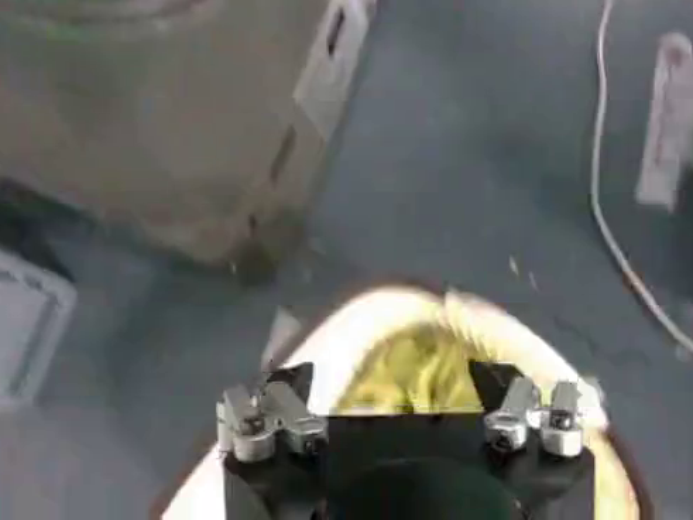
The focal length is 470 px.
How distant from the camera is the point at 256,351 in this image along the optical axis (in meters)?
0.501

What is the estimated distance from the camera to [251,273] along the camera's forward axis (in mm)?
538

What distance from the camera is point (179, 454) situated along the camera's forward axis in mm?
495

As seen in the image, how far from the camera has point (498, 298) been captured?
16.50 inches

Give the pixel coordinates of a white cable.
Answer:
(654, 301)
